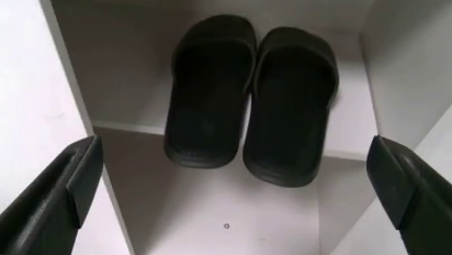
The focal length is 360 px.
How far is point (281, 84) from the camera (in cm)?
34.2
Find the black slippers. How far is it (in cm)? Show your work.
Position in the image: (286, 100)
Edge pixels: (173, 83), (327, 115)
Apparent size = sqrt((327 - 173)^2 + (115 - 83)^2) = 157 px
Real size: about 14.8 cm
Depth = focal length * real size / apparent size = 360 * 14.8 / 157 = 33.9 cm
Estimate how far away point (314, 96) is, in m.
0.338
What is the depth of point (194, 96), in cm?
34.0
